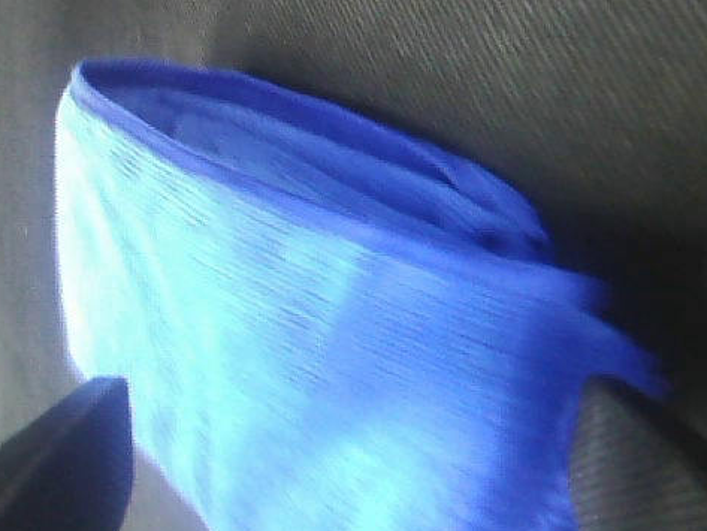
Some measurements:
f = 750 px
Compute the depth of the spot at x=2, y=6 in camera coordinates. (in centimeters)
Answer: roughly 33 cm
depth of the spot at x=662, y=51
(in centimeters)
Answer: roughly 12 cm
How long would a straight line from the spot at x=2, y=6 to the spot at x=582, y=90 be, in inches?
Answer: roughly 11 in
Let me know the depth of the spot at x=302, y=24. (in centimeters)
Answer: roughly 18 cm
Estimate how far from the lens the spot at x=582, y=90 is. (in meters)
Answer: roughly 0.13 m
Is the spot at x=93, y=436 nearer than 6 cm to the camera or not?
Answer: nope
